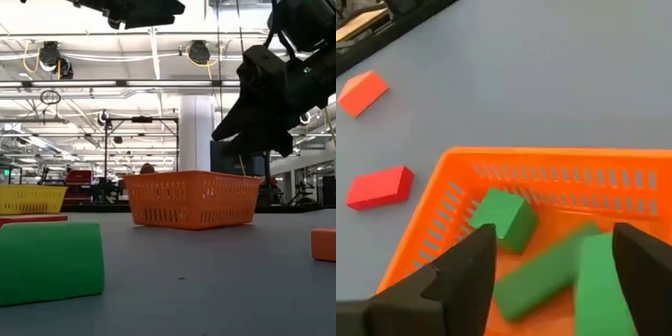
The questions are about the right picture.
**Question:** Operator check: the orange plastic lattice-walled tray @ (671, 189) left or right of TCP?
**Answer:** I'm going with right.

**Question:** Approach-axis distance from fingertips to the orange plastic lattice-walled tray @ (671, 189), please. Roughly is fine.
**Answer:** I'd say 5 cm.

